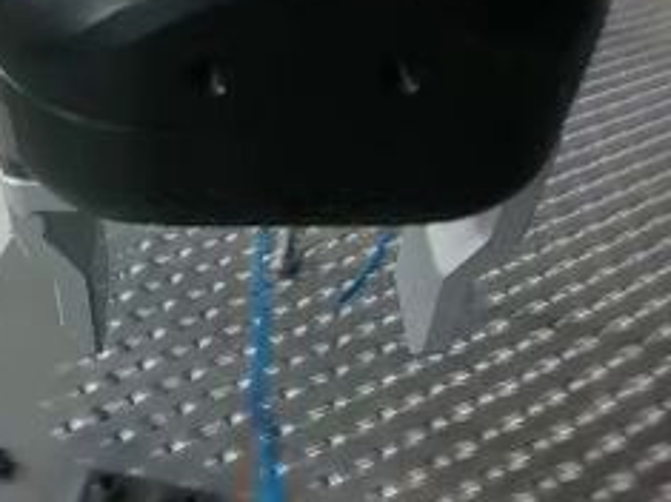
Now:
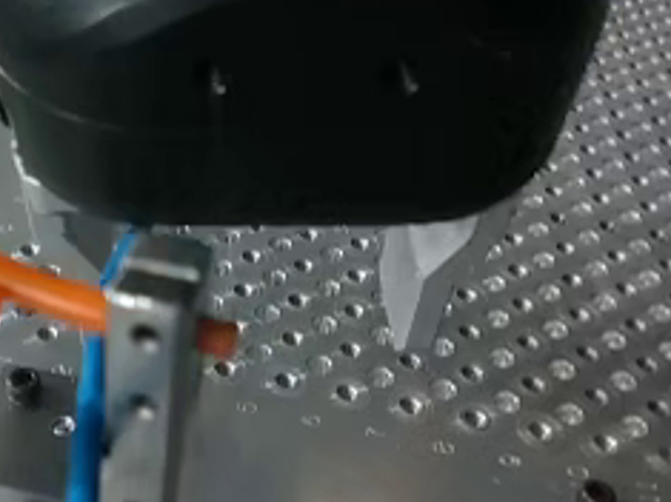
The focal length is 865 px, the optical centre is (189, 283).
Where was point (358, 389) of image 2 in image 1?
[389, 491]
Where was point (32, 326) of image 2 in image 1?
[107, 430]
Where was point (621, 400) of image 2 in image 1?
[617, 500]
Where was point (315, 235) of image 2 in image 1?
[347, 341]
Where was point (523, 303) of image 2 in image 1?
[532, 407]
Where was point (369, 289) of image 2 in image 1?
[397, 394]
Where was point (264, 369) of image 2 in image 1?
[309, 471]
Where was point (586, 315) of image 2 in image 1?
[586, 418]
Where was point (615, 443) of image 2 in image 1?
out of view
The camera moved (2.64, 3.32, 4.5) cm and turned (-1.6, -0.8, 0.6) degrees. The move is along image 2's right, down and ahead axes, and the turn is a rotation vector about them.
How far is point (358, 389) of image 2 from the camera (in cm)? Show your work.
Match in image 1: (389, 491)
Lens distortion: small
Corrected for the turn = (389, 491) rotated by (1.6, 0.8, -0.6) degrees = (403, 464)
Disparity in y = 464 - 389 = 75 px
Pixels from centre = 464 - 283 = 181 px
Depth = (focal length * move down - pixels from centre * move ahead) / disparity = (865 * 3.32 - 181 * 4.5) / 75 = (2871.8 - 814.5) / 75 = 2057.3 / 75 = 27.4 cm
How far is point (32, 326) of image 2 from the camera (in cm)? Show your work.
Match in image 1: (107, 430)
Lens distortion: small
Corrected for the turn = (107, 430) rotated by (1.6, 0.8, -0.6) degrees = (121, 406)
Disparity in x = 121 - 32 = 89 px
Pixels from centre = 121 - 189 = -68 px
Depth = (focal length * move right - pixels from centre * move ahead) / disparity = (865 * 2.64 - (-68) * 4.5) / 89 = (2283.6 - (-306)) / 89 = 2589.6 / 89 = 29.1 cm
